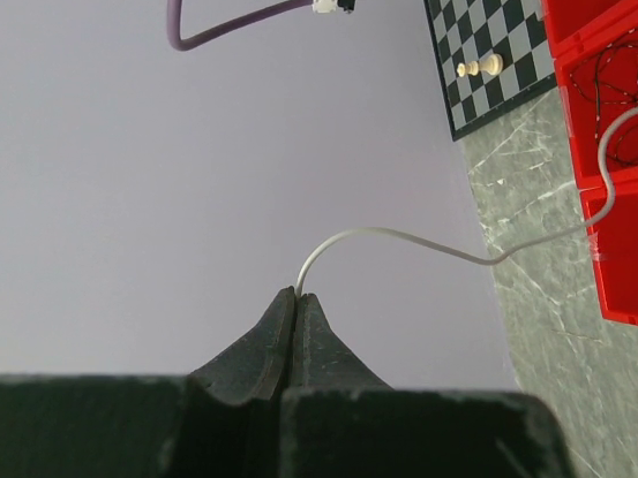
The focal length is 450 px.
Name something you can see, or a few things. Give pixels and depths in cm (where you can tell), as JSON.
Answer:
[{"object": "red plastic compartment tray", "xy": [630, 302], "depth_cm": 39.4}, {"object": "thin white wire", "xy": [414, 236]}]

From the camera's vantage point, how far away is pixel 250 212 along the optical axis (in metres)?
0.719

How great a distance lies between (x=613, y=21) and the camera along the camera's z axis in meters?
0.338

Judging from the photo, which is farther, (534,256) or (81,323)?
(81,323)

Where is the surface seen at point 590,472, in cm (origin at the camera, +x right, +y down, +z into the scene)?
(36.6, 31.6, 59.6)

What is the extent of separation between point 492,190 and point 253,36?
0.455 m

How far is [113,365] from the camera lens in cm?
67.5

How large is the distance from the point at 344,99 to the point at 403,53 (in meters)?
0.131

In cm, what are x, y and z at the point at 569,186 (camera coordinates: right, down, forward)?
(29.5, -6.3, 53.0)

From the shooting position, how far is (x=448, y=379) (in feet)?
2.422

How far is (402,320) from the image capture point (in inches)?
28.97

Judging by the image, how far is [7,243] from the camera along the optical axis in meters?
0.663

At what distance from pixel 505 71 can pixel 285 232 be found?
0.384m

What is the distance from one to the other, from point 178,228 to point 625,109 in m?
0.587

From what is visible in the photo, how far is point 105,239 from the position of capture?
68.6 centimetres

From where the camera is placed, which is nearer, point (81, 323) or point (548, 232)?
point (548, 232)

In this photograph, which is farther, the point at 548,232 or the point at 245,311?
the point at 245,311

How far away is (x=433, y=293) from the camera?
0.744 m
